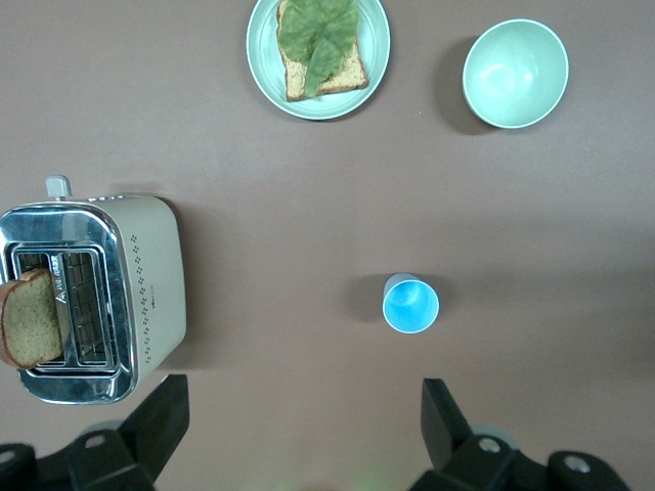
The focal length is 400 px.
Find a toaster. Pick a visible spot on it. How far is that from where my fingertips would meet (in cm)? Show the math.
Where the fingertips would meet: at (305, 399), depth ~ 16.4 cm
Toaster: at (110, 251), depth ~ 45.4 cm
Ahead = object depth - fingertip depth = 45.4 - 16.4 = 29.0 cm
Right of the fingertips ~ -24.4 cm
Down from the fingertips ~ -6.1 cm
Distance = sqrt(ahead**2 + right**2 + down**2) = sqrt(29.0**2 + (-24.4)**2 + (-6.1)**2) = 38.4 cm
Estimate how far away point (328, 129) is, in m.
0.59
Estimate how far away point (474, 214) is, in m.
0.60
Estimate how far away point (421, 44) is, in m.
0.56
